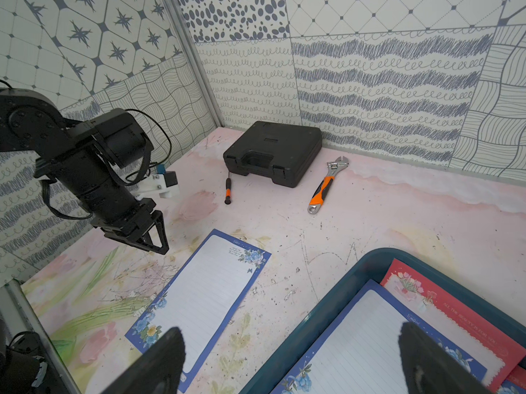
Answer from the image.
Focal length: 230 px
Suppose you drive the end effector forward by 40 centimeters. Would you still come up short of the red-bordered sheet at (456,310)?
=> No
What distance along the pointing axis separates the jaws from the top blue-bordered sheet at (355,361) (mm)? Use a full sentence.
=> In the pointing direction, the distance still to close between the jaws and the top blue-bordered sheet at (355,361) is 141 millimeters.
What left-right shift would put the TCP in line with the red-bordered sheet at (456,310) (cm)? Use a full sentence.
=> Compared with the fingertips, the red-bordered sheet at (456,310) sits off to the side by 23.0 centimeters right.
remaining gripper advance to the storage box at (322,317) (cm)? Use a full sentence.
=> The gripper's remaining advance to be level with the storage box at (322,317) is 17.4 centimeters.
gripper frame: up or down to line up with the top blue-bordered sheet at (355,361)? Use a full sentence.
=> To aim directly at the top blue-bordered sheet at (355,361), the end effector must shift, in its own frame, down.
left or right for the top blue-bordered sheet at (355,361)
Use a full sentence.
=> Relative to my fingers, the top blue-bordered sheet at (355,361) is on my right.
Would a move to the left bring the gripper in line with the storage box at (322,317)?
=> No
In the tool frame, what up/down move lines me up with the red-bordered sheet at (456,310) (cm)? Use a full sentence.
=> In the tool frame, the vertical correction needed to align with the red-bordered sheet at (456,310) is 17.9 centimeters down.
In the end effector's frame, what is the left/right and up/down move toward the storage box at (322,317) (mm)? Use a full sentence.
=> The alignment correction needed for the storage box at (322,317) in the tool frame is 47 millimeters right and 202 millimeters down.
